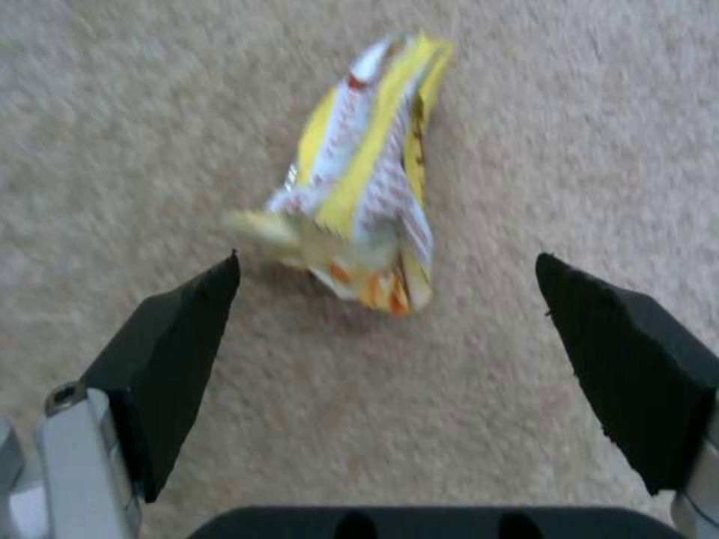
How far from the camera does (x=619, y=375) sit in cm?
9.1

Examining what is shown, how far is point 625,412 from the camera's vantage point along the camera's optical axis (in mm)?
89

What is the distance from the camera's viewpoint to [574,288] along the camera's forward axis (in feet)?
0.35

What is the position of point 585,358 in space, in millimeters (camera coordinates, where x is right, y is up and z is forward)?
(64, -19, 103)

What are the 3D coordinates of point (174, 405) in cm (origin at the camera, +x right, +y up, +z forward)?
(-4.4, -2.4, 8.6)

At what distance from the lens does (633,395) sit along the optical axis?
8.7 centimetres

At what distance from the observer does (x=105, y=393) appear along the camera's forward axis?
7.0 cm

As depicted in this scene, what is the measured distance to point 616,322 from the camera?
9.1 cm

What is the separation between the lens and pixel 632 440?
87 mm

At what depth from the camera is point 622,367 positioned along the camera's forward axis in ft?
0.29

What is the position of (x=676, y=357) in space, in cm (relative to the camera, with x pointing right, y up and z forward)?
(6.7, -1.4, 7.7)

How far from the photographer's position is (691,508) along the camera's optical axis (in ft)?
0.24
